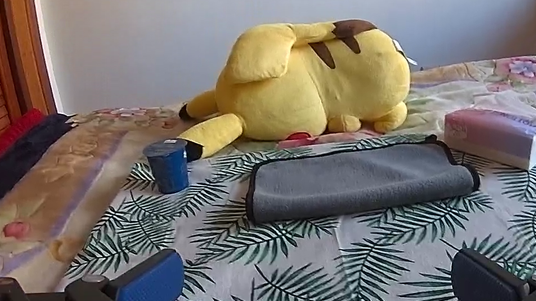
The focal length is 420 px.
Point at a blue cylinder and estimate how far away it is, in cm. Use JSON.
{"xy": [165, 155], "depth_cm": 56.0}
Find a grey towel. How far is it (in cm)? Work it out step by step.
Pixel: (352, 181)
Edges: (247, 195), (466, 166)
Span in the image = √((466 - 247)² + (195 - 166)²) = 221 px
Actual span ≈ 27.9 cm
Distance = focal length · actual span / span in the image = 420 · 27.9 / 221 = 53.0 cm
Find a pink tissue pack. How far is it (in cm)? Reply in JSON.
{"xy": [495, 135], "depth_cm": 57.6}
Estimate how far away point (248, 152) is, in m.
0.740
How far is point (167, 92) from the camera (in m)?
1.795
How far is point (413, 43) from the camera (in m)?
1.790
